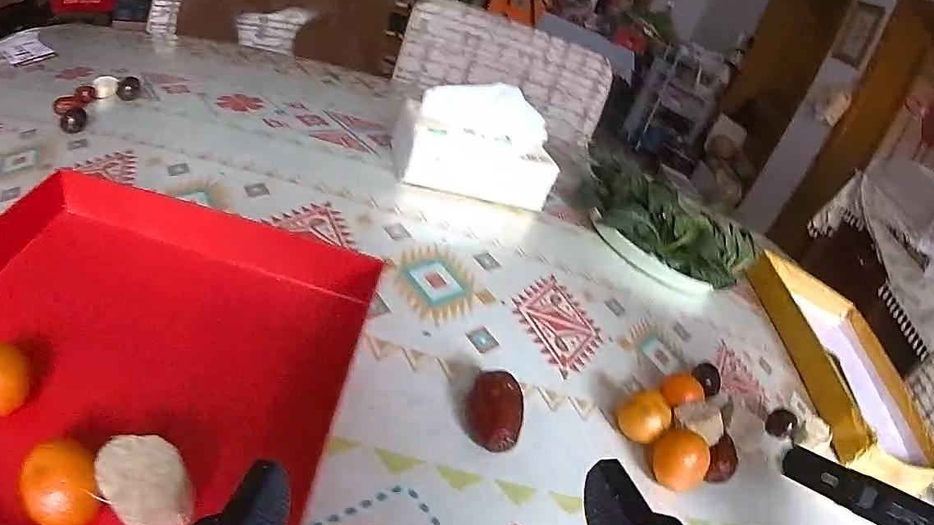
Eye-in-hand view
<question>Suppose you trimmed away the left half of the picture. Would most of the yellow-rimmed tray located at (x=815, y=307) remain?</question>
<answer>yes</answer>
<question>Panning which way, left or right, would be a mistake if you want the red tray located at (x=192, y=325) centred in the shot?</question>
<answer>right</answer>
